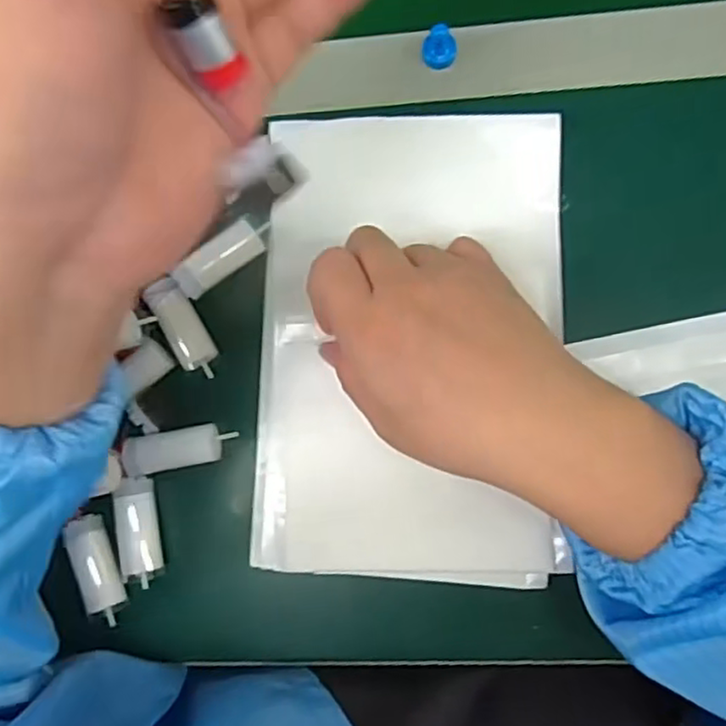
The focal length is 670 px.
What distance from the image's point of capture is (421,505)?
35.2 centimetres

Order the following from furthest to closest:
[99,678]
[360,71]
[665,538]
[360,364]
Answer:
1. [360,71]
2. [99,678]
3. [360,364]
4. [665,538]

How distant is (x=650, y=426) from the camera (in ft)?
0.840

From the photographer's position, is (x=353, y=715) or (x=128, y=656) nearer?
(x=353, y=715)

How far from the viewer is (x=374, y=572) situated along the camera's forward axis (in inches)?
13.80

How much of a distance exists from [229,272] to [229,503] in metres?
0.130

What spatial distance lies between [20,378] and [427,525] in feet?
0.718

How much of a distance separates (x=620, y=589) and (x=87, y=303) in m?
0.230

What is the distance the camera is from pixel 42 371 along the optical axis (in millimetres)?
198

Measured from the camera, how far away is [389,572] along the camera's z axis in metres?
0.351

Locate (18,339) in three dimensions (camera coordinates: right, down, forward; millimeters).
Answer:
(-96, -7, 189)

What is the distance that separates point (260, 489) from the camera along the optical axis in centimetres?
35.4

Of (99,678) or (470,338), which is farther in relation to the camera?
(99,678)

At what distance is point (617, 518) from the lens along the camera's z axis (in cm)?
25.4

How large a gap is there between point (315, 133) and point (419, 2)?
0.197m

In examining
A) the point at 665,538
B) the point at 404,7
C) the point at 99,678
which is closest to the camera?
the point at 665,538

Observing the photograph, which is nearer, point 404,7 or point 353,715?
point 353,715

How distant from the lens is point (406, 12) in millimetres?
487

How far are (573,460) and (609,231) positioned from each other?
0.498 feet

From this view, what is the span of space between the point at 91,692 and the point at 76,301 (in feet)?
0.696

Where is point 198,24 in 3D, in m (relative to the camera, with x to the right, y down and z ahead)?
(-0.045, -0.092, 0.183)

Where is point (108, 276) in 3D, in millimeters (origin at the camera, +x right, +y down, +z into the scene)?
(-73, -25, 193)

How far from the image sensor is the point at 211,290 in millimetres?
359
